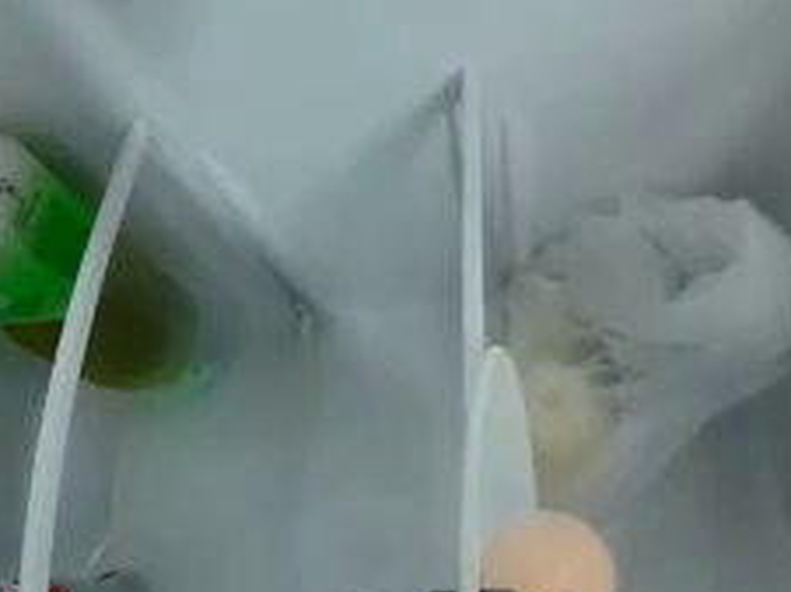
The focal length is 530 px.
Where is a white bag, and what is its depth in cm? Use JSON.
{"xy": [659, 313], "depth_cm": 31.0}
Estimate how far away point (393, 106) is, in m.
0.284
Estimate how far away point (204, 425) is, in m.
0.505
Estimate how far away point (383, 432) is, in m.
0.487
